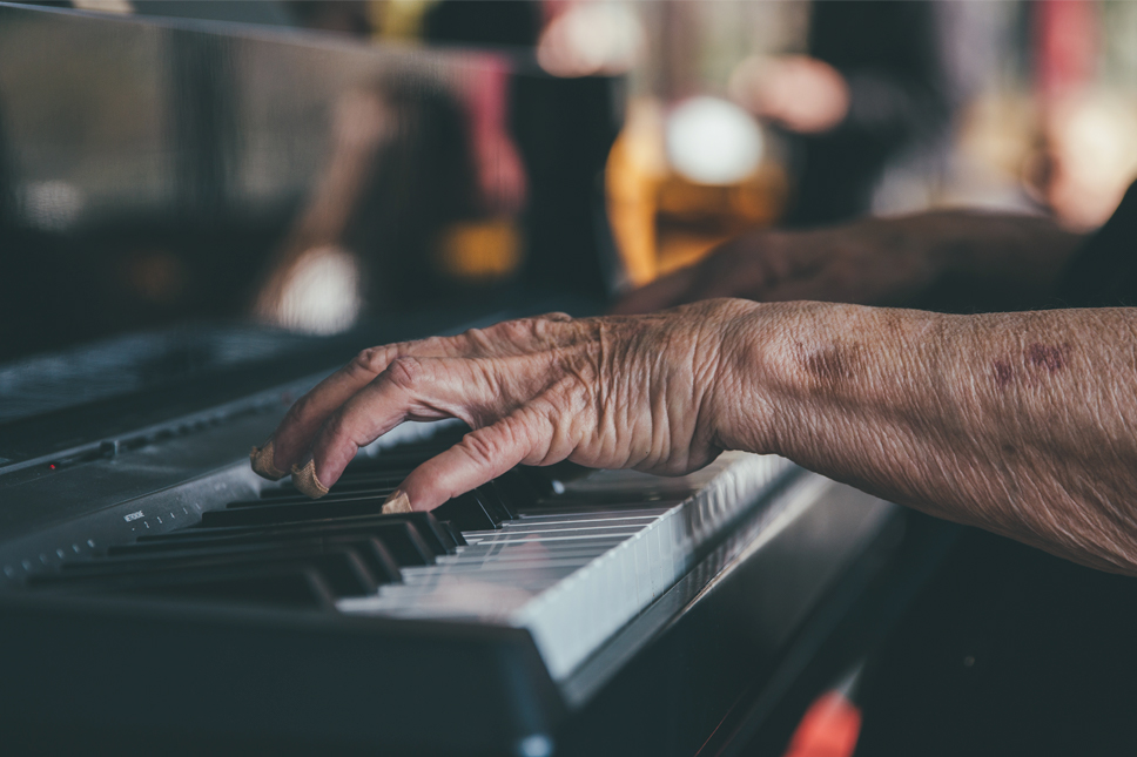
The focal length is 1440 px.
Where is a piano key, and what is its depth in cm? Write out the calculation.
Position in the image: (236, 563)
Endpoints: (32, 578), (395, 570)
Size in the image = √((395 - 32)² + (578 - 570)²) = 363 px
Physical size ≈ 9.0 cm
Distance = focal length × physical size / size in the image = 1440 × 9.0 / 363 = 35.7 cm
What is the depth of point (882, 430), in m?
0.412
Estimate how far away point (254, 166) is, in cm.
52.2
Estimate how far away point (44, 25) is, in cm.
43.5
